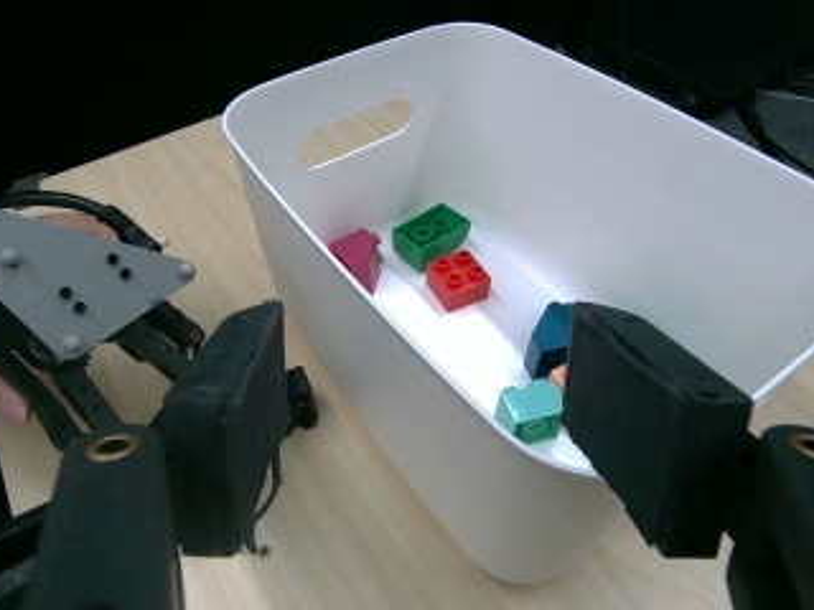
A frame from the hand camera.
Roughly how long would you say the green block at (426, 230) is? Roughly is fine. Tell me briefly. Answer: 5 cm, roughly.
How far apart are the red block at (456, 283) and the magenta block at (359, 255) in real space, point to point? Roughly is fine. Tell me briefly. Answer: That's roughly 7 cm.
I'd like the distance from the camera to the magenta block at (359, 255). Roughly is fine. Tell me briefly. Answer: About 37 cm from the camera.
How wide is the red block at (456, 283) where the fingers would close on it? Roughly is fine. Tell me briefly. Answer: Just about 4 cm.
